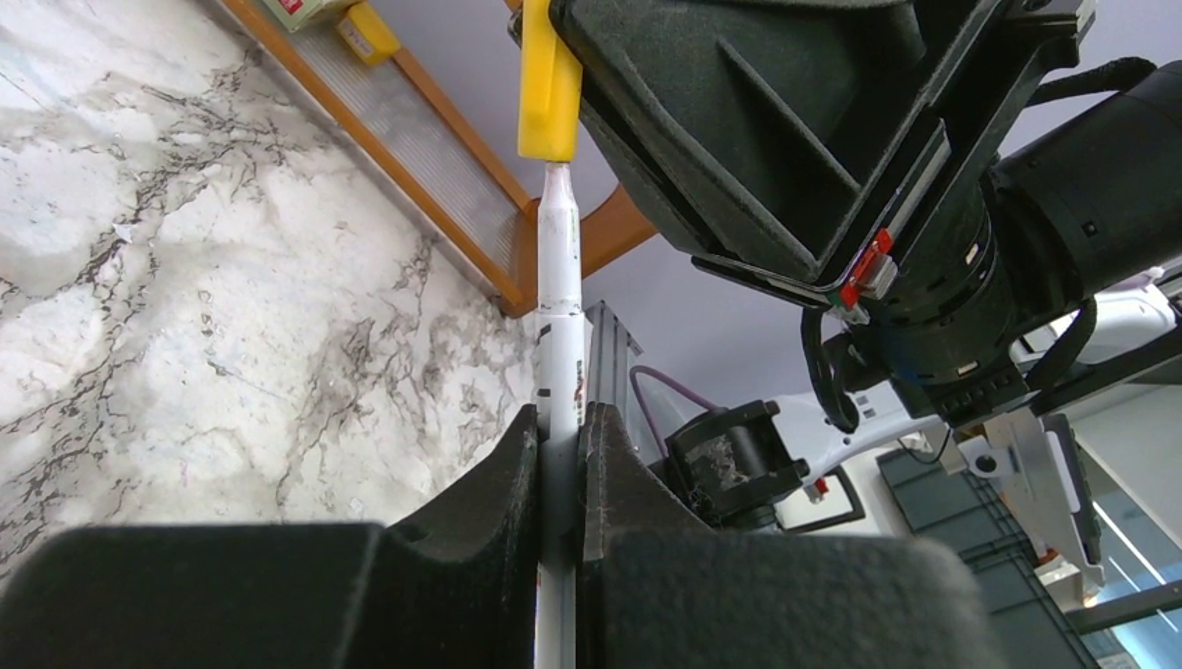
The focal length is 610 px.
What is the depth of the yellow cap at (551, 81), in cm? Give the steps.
Real size ≈ 1.1 cm
Edge pixels: (522, 80), (580, 82)
Size in the image = √((580 - 522)² + (82 - 80)²) = 58 px
Distance from the camera = focal length · real size / size in the image = 610 · 1.1 / 58 = 11.6 cm
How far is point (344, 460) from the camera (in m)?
0.285
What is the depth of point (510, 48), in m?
0.569
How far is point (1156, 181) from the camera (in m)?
0.179
